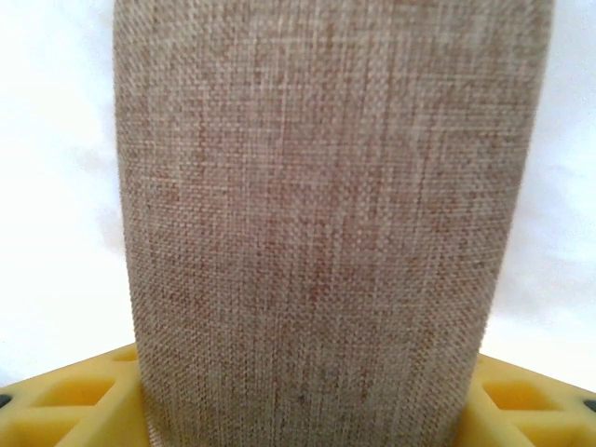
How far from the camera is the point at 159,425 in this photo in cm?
7.0

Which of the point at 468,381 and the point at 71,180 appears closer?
the point at 468,381

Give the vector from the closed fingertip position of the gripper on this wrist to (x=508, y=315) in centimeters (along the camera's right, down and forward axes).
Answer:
(6.3, -0.8, 1.3)

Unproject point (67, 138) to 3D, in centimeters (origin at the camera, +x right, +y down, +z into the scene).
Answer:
(-6.3, -2.5, 10.2)

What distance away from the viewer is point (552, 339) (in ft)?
0.35

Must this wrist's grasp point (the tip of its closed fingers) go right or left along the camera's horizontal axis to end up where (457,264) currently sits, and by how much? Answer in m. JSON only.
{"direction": "right", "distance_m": 0.024}

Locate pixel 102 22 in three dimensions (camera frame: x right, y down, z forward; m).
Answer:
(-0.048, -0.052, 0.092)

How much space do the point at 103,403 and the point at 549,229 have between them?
0.368 ft

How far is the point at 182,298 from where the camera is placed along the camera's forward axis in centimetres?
6.1

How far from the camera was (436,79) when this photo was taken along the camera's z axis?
0.05m

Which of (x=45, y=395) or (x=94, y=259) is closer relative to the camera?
(x=45, y=395)

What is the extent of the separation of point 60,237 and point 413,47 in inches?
4.40

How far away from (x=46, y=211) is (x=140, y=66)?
3.10 inches

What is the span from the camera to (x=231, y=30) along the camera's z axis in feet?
0.17

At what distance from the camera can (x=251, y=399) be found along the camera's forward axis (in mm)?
64

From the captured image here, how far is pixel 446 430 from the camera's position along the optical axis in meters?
0.07

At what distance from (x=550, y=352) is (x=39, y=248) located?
16.1 centimetres

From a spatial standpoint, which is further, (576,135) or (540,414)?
(576,135)

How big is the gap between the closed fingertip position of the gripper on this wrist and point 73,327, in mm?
80

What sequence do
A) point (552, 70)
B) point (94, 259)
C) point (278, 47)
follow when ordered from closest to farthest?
point (278, 47), point (552, 70), point (94, 259)

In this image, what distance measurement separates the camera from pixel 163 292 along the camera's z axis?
0.06m

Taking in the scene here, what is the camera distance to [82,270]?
11.5 cm

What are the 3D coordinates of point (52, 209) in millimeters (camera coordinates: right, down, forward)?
(-72, -5, 109)

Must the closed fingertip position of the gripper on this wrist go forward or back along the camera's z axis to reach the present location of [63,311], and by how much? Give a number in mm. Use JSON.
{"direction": "forward", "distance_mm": 27}

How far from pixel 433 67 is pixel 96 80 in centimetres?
8.8

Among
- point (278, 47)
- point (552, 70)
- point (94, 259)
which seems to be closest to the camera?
point (278, 47)
